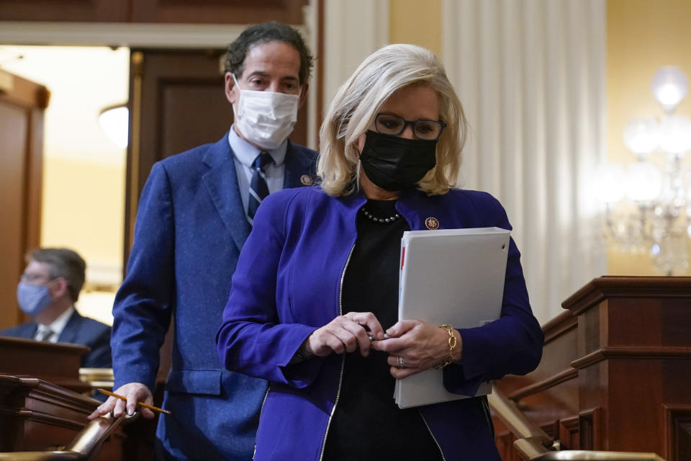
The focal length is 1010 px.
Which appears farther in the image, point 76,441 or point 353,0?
point 353,0

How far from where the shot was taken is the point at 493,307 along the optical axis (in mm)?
1964

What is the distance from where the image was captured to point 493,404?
9.31 feet

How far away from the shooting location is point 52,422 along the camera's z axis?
2.97 metres

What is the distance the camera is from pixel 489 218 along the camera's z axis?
2.10 metres

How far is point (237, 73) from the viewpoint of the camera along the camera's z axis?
113 inches

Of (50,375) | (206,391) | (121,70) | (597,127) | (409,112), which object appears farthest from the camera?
(121,70)

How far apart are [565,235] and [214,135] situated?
194 cm

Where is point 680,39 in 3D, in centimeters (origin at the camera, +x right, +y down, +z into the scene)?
(196, -111, 589)

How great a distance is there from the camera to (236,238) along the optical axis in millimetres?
2672

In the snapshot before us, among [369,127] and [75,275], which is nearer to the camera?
[369,127]

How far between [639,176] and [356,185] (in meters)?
3.71

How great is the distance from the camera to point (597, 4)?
17.9 ft

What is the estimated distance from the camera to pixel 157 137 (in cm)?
544

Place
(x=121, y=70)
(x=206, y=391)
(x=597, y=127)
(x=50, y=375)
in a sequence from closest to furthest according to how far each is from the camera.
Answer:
(x=206, y=391), (x=50, y=375), (x=597, y=127), (x=121, y=70)

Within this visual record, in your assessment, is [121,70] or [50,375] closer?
[50,375]

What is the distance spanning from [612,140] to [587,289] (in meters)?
3.65

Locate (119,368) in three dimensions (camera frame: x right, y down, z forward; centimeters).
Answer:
(-57, 35, 255)

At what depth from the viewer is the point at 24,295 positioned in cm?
565

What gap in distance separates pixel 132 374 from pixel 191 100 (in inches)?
125

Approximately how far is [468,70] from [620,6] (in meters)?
1.18

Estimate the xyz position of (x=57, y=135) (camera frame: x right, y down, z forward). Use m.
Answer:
(-2.85, -0.94, 9.98)

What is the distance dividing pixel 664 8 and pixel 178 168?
13.4 ft
